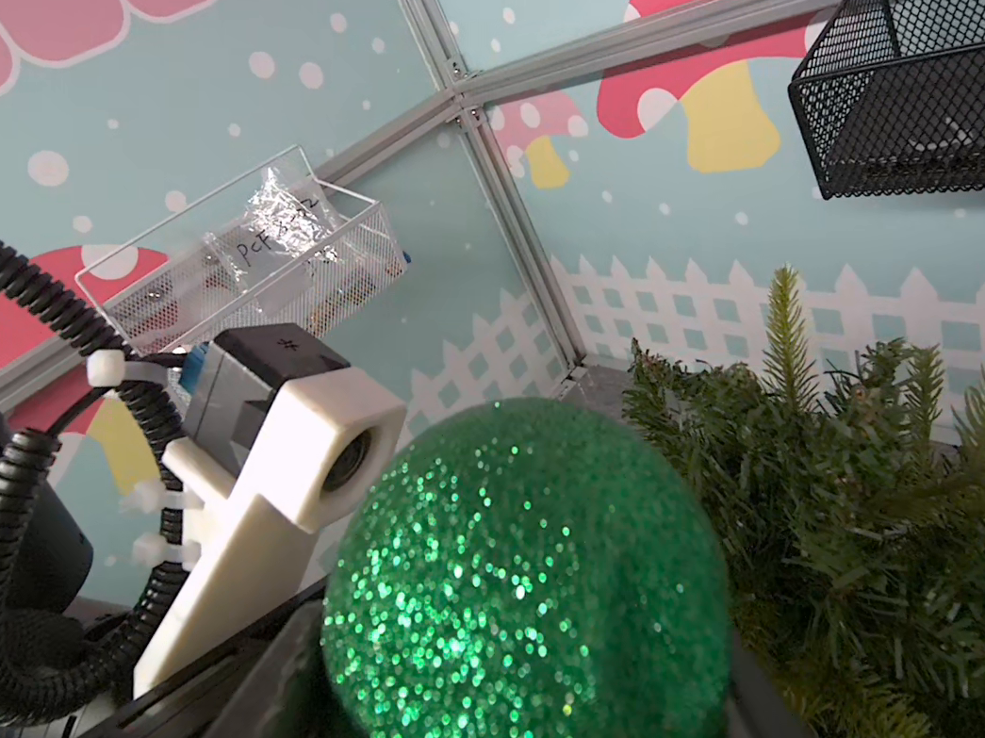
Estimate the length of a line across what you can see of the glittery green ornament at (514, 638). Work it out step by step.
Actual size ~ 4.9 cm
Opposite edges: (322, 638), (729, 638)
Size in pixels = 729 - 322 = 407 px
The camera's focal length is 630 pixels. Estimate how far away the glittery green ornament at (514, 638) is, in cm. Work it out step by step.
Distance = focal length * actual size / size in pixels = 630 * 4.9 / 407 = 7.6 cm
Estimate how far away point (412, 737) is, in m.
0.07
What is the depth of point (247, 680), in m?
0.08
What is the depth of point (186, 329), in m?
0.63
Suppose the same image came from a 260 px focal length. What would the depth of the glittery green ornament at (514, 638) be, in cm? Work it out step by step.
Distance = focal length * actual size / size in pixels = 260 * 4.9 / 407 = 3.1 cm
